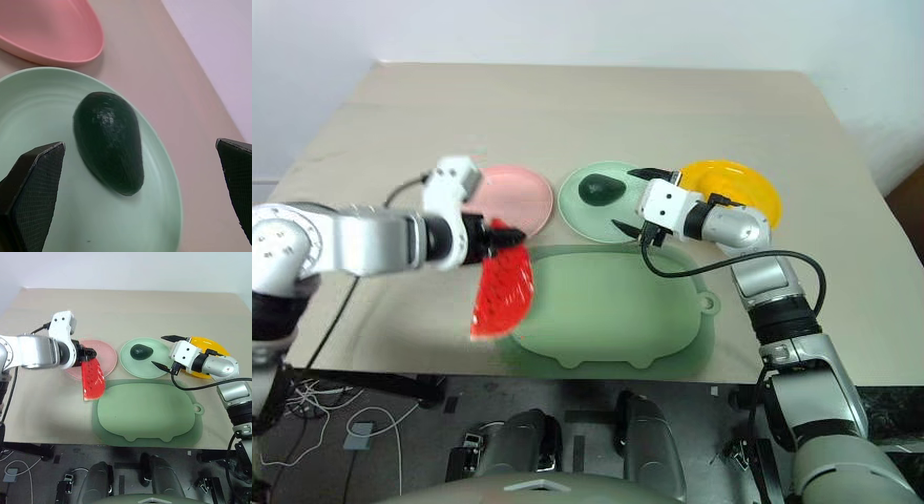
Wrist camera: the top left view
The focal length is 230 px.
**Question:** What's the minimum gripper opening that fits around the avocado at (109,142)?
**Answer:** 5.1 cm

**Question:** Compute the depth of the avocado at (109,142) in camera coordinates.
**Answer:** 17.0 cm

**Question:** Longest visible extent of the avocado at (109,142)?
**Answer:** 8.2 cm

